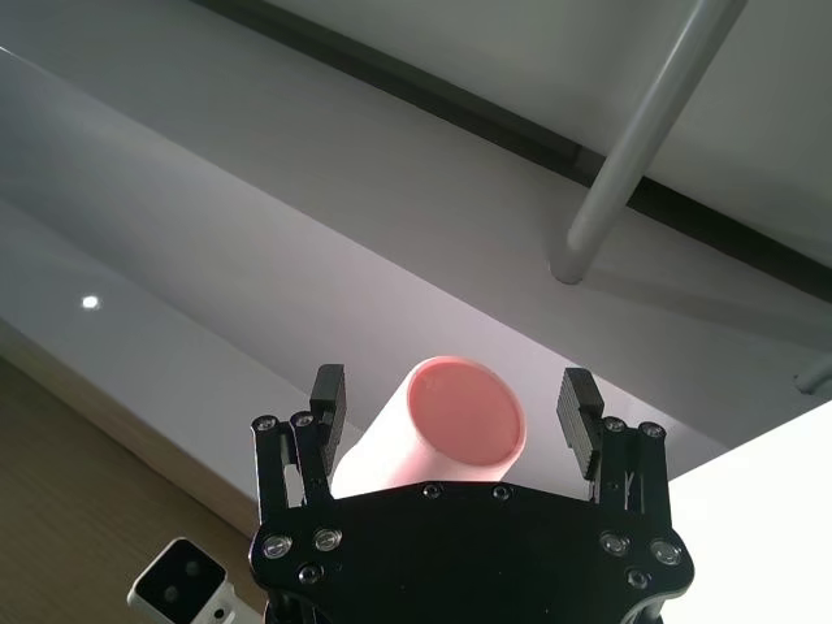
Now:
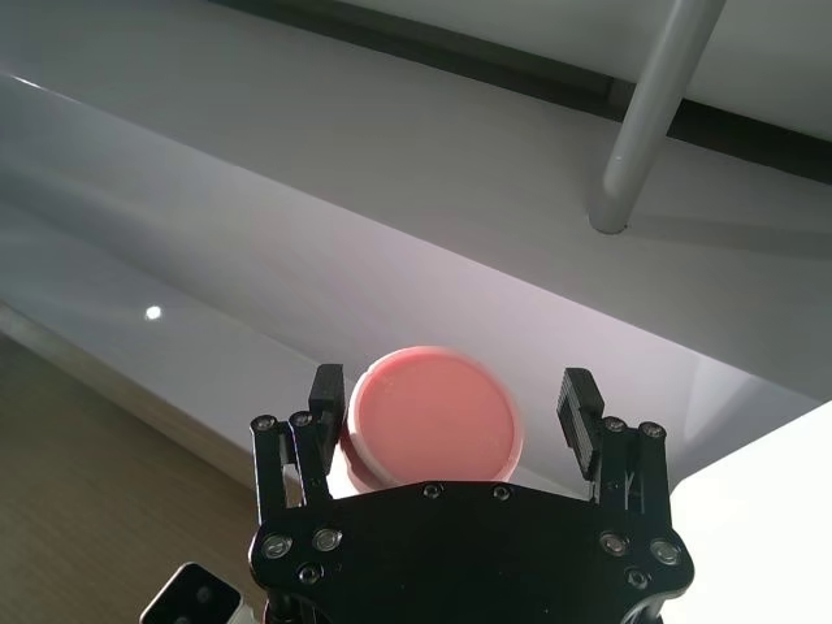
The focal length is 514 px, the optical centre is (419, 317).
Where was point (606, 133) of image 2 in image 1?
[573, 194]
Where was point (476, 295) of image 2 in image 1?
[444, 325]
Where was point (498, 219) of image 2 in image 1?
[472, 257]
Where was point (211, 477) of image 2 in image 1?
[148, 478]
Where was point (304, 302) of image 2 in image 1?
[272, 312]
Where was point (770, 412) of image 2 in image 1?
[691, 457]
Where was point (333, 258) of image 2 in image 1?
[310, 273]
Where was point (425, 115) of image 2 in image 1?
[413, 153]
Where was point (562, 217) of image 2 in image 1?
[528, 264]
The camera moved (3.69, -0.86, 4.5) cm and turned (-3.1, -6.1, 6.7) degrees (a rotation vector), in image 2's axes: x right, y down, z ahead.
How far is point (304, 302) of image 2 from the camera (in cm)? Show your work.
Same point in image 1: (272, 312)
Lens distortion: small
Without the rotation = (272, 312) rotated by (3.1, 6.1, -6.7) degrees = (328, 298)
Disparity in x = 328 - 304 = 24 px
Pixels from centre = 328 - 419 = -91 px
Depth = (focal length · move right - pixels from centre · move ahead) / disparity = (514 · 3.69 - (-91) · 4.5) / 24 = (1896.66 - (-409.5)) / 24 = 2306.16 / 24 = 96.1 cm
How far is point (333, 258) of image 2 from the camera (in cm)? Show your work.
Same point in image 1: (310, 273)
Lens distortion: small
Without the rotation = (310, 273) rotated by (3.1, 6.1, -6.7) degrees = (360, 256)
Disparity in x = 360 - 333 = 27 px
Pixels from centre = 360 - 419 = -59 px
Depth = (focal length · move right - pixels from centre · move ahead) / disparity = (514 · 3.69 - (-59) · 4.5) / 27 = (1896.66 - (-265.5)) / 27 = 2162.16 / 27 = 80.1 cm
